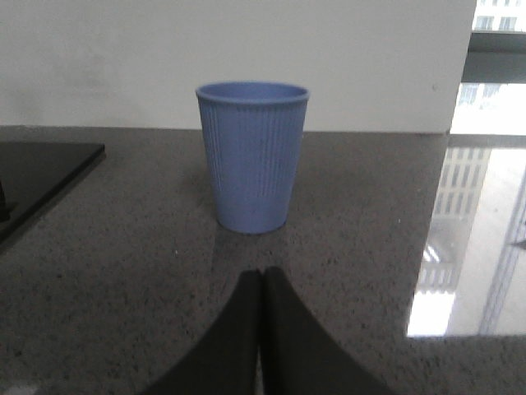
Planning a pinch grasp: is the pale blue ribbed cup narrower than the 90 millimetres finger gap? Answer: yep
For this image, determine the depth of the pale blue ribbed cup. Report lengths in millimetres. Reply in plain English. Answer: From the lens, the pale blue ribbed cup is about 247 millimetres away.
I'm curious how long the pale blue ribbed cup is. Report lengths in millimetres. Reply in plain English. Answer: End to end, the pale blue ribbed cup spans about 113 millimetres.
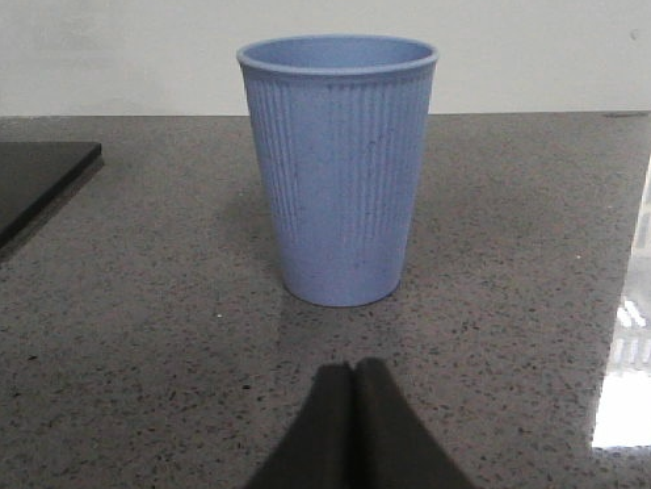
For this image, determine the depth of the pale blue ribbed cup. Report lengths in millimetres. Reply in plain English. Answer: From the lens, the pale blue ribbed cup is about 230 millimetres away.
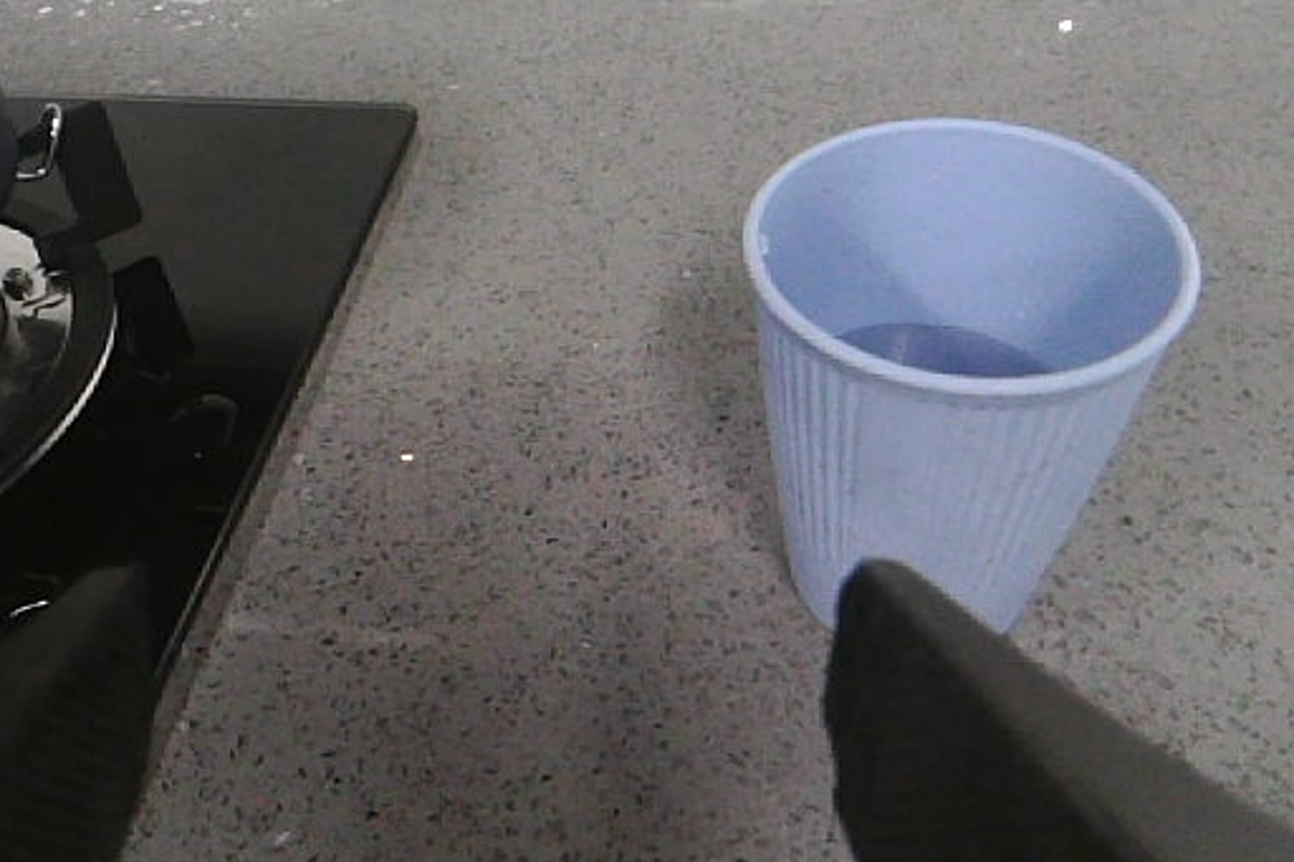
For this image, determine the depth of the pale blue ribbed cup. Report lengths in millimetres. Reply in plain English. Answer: From the lens, the pale blue ribbed cup is about 281 millimetres away.
